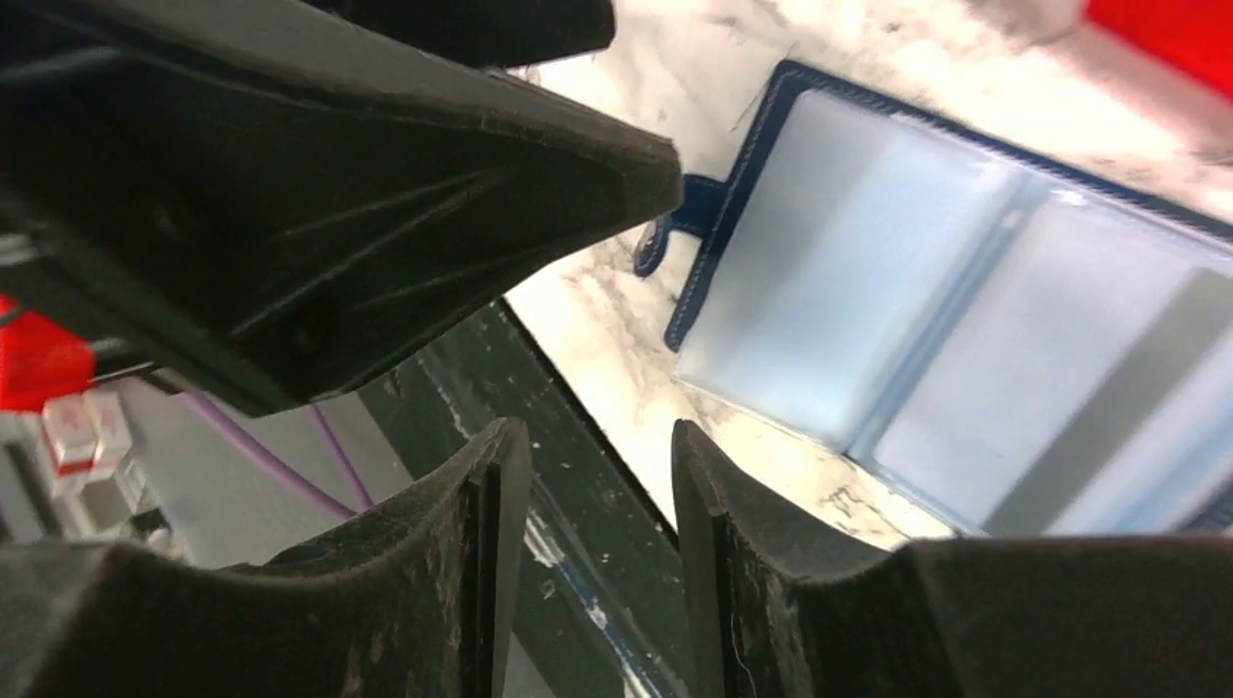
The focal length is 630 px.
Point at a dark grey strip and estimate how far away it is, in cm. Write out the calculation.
Position in the image: (1171, 349)
Edge pixels: (1095, 393), (1136, 429)
Size in pixels = sqrt((1136 - 1095)**2 + (429 - 393)**2) = 55 px
True size ~ 1.3 cm
Distance = focal length * true size / size in pixels = 630 * 1.3 / 55 = 14.9 cm
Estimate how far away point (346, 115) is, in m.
0.082
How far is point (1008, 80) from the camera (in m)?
0.162
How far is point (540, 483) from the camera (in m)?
0.296
